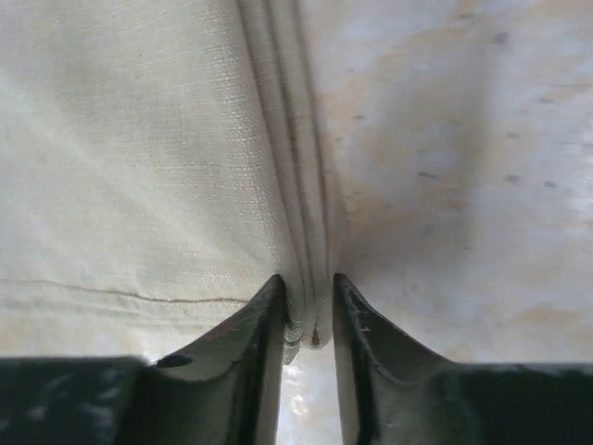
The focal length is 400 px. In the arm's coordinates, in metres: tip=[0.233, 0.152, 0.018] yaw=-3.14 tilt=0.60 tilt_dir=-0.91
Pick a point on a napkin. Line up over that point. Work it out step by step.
Napkin: at (112, 158)
Where the gripper would land: (311, 277)
Offset right in the image ≈ -0.090 m
Offset up in the image ≈ 0.036 m
Image right, in the arm's axes = (cos(yaw), sin(yaw)) = (cos(-3.14), sin(-3.14)) = (-1.000, -0.002)
Image up, in the arm's axes = (-sin(yaw), cos(yaw)) = (0.002, -1.000)
Move = offset right × image right + offset up × image up = -0.090 × (-1.000, -0.002) + 0.036 × (0.002, -1.000) = (0.090, -0.036) m
New position = tip + move = (0.233, 0.152) + (0.090, -0.036) = (0.323, 0.116) m
Length of the move = √(0.090² + (-0.036)²) = 0.097 m
Lined up before the move (within 0.02 m)? 0.097 ≥ 0.02, so no
